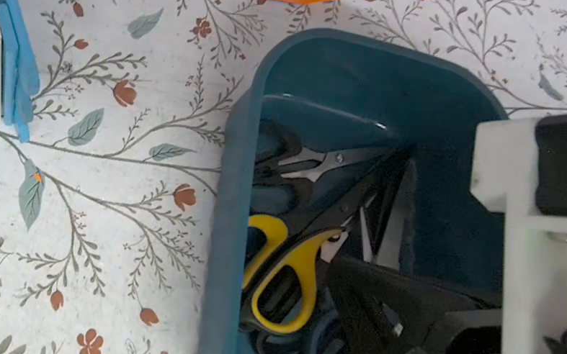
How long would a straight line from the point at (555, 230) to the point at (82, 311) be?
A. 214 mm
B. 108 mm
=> A
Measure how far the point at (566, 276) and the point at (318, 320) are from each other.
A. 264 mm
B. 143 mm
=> B
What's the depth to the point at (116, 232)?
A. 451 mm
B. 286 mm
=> B
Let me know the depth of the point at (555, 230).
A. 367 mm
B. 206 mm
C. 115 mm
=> B
